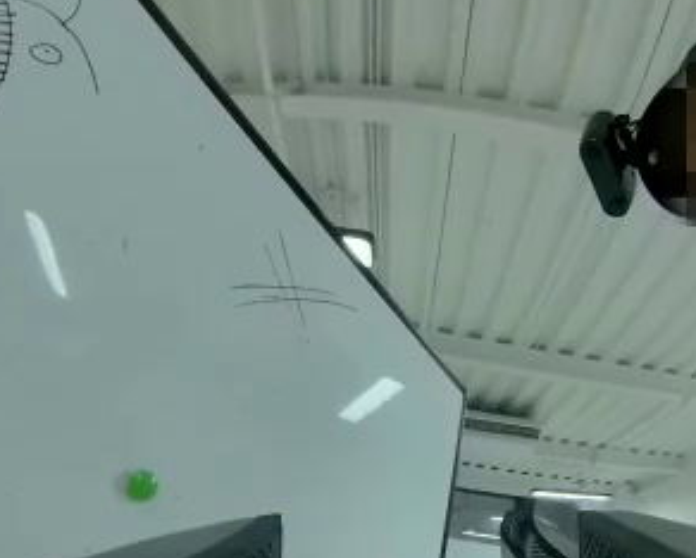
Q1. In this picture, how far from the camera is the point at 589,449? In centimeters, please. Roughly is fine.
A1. 311 centimeters

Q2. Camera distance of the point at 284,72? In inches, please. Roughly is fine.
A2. 63 inches

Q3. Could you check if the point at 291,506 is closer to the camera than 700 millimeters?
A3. yes

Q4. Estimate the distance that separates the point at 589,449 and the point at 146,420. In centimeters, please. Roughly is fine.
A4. 436 centimeters

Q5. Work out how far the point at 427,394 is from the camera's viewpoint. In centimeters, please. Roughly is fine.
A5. 72 centimeters

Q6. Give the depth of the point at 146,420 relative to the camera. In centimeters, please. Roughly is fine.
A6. 33 centimeters

